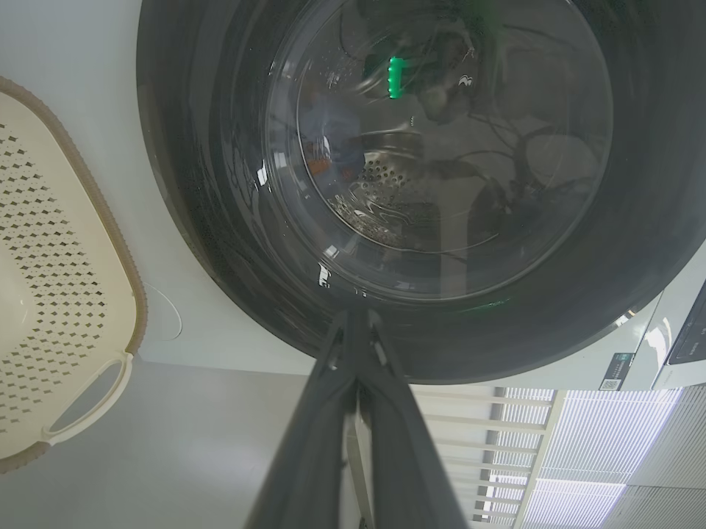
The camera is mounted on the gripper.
So how far away from us is the door seen at 668,184 in this picture? Roughly is fine.
Answer: Close to 255 mm.
So how far away from us is pixel 53,281 in this picture? Roughly is fine.
Answer: Close to 411 mm.
So how far away from us is pixel 66,147 in this picture? Roughly is fine.
Answer: Close to 333 mm.
So how far away from us is pixel 191,192 in this picture? Roughly is fine.
Answer: Close to 334 mm.
So how far away from us is pixel 210,308 in this picture? Roughly is fine.
Answer: Close to 467 mm.
So how far away from us is pixel 182,483 in this picture? Roughly is fine.
Answer: Close to 689 mm.
depth of pixel 156,211
Roughly is fine.
Answer: Somewhere near 398 mm.
